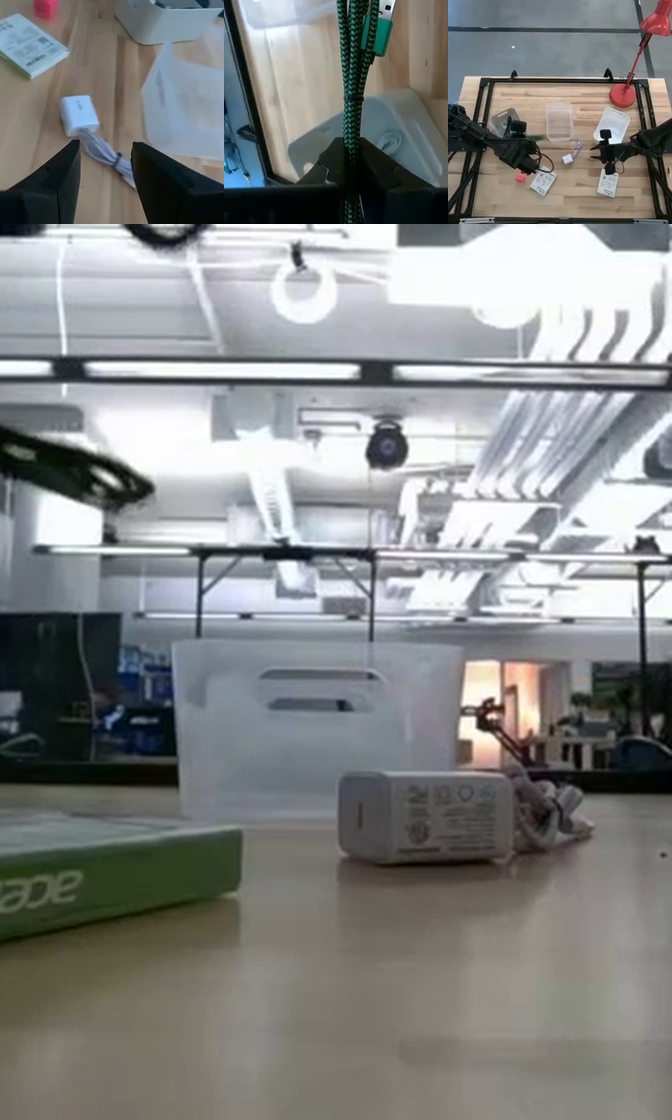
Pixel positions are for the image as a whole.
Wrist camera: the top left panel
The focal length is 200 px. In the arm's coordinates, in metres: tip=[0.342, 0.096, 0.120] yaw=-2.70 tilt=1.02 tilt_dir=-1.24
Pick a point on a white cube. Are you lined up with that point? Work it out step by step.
White cube: pixel (77, 114)
Spot straight below the gripper: (77, 205)
Offset right in the image ≈ -0.007 m
Offset up in the image ≈ 0.096 m
Image right, in the arm's axes = (cos(yaw), sin(yaw)) = (cos(-2.70), sin(-2.70)) = (-0.904, -0.427)
Image up, in the arm's axes = (-sin(yaw), cos(yaw)) = (0.427, -0.904)
Move = offset right * image right + offset up * image up = -0.007 * (-0.904, -0.427) + 0.096 * (0.427, -0.904) = (0.047, -0.084) m
Target = tip + move = (0.342, 0.096) + (0.047, -0.084) = (0.389, 0.012) m
Distance to move = sqrt(0.047^2 + (-0.084)^2) = 0.096 m
Lined up (within 0.02 m)? 0.096 >= 0.02, so no
